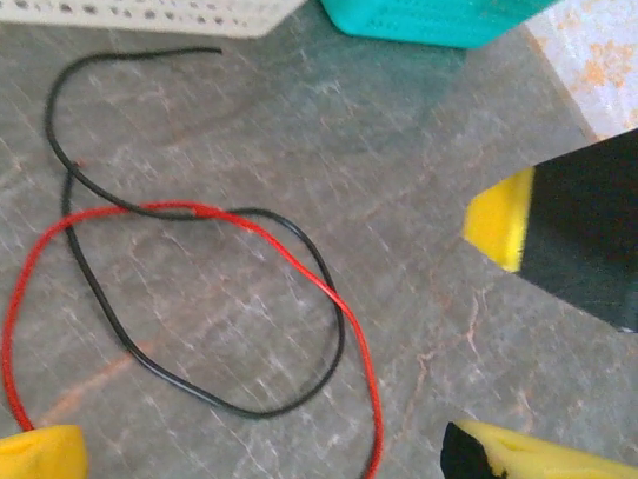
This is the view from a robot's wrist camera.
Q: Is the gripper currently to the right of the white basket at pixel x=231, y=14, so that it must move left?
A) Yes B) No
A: A
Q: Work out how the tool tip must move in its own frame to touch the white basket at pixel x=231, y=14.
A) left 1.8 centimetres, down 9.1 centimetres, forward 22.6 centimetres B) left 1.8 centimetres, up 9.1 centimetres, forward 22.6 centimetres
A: B
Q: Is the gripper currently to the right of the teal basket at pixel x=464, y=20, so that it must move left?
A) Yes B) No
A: B
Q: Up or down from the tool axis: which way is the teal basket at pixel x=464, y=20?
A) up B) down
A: A
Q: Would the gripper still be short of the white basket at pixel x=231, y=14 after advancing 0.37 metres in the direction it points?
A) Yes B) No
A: B
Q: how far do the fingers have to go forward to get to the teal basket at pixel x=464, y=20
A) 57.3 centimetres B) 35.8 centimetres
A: B
